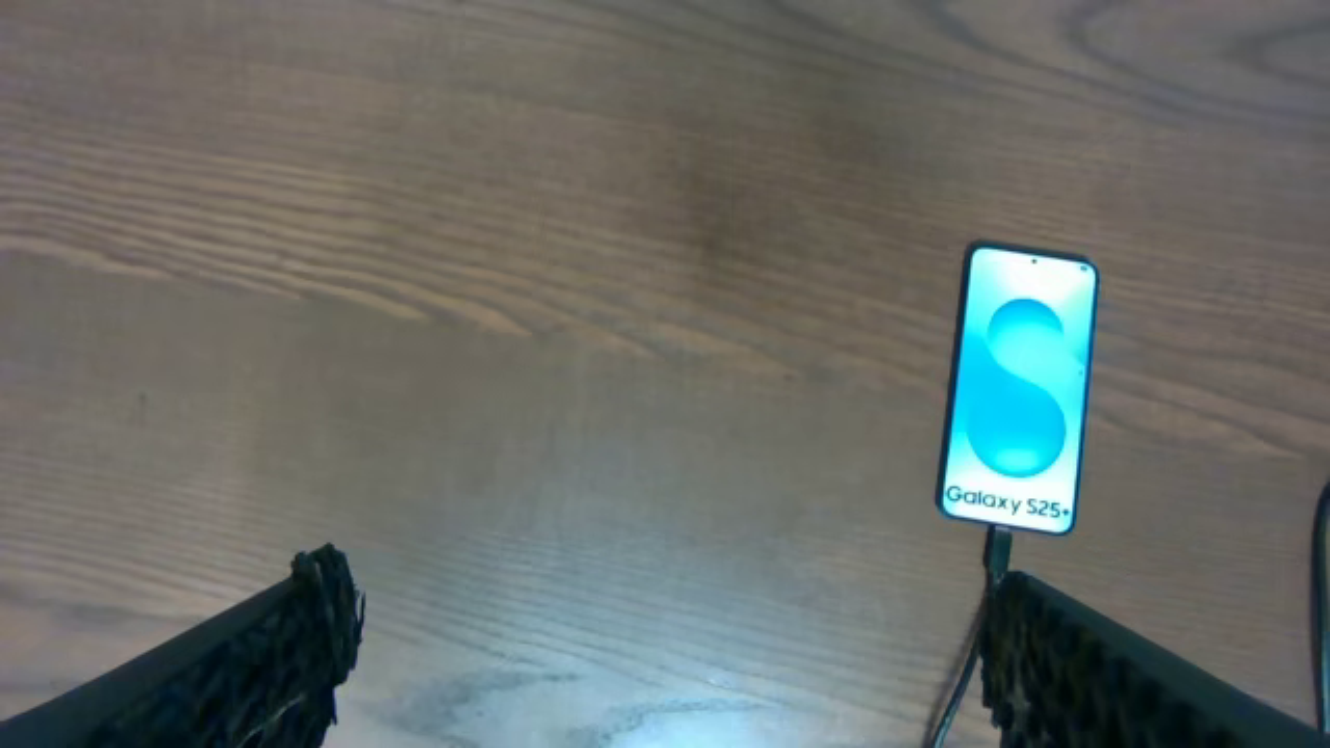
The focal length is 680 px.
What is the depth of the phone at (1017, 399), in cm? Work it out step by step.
Real span ≈ 15.6 cm
Edge pixels: (1004, 523), (1034, 251)
Span in pixels = √((1034 - 1004)² + (523 - 251)²) = 274 px
Distance from the camera = focal length × real span / span in pixels = 680 × 15.6 / 274 = 38.7 cm
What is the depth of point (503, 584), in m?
0.38
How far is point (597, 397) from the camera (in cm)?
38.9
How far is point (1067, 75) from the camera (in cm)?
41.0
